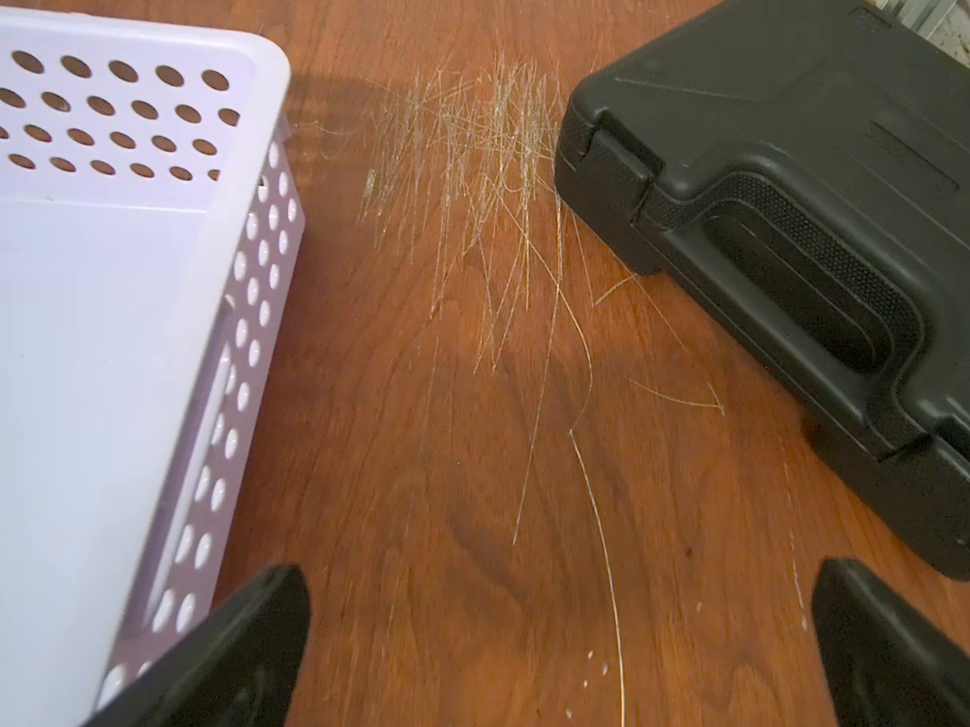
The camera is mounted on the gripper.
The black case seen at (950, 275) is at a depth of 19 centimeters.
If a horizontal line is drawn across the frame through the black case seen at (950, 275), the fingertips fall below it.
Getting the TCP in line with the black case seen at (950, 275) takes 14 centimeters to the right and 1 centimeter up.
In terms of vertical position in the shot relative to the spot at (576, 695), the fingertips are further up.
